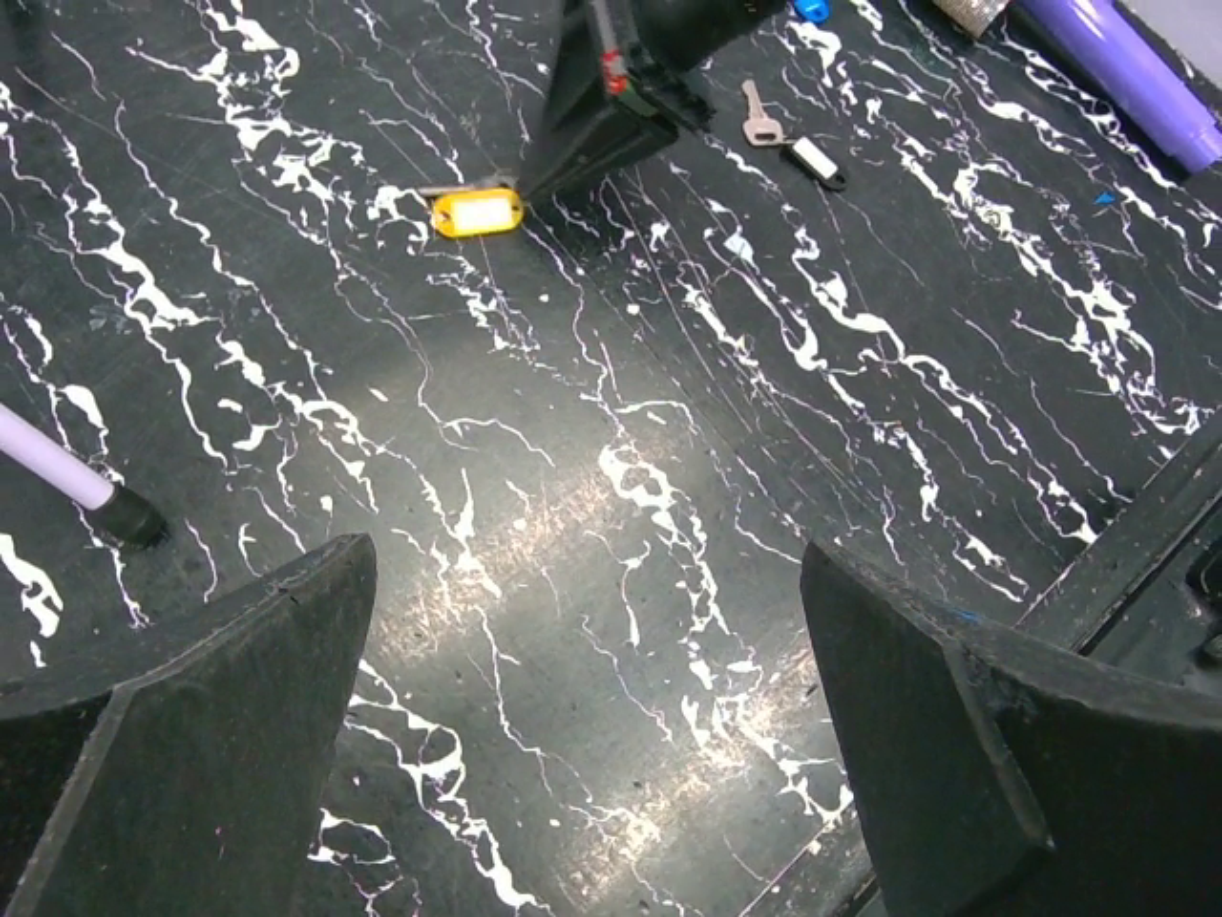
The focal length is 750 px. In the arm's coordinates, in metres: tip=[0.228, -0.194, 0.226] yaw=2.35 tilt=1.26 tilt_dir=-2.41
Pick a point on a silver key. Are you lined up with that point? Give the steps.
Silver key: pixel (760, 128)
Spot straight below the gripper: (511, 674)
Offset right in the picture ≈ 0.138 m
Offset up in the picture ≈ 0.333 m
Picture right, in the arm's axes = (cos(yaw), sin(yaw)) = (cos(2.35), sin(2.35)) = (-0.703, 0.711)
Picture up, in the arm's axes = (-sin(yaw), cos(yaw)) = (-0.711, -0.703)
Move = offset right × picture right + offset up × picture up = 0.138 × (-0.703, 0.711) + 0.333 × (-0.711, -0.703) = (-0.334, -0.136) m
Goal = tip + move = (0.228, -0.194) + (-0.334, -0.136) = (-0.106, -0.330) m
Length of the move = √((-0.334)² + (-0.136)²) = 0.361 m
Lined up (within 0.02 m)? 0.361 ≥ 0.02, so no
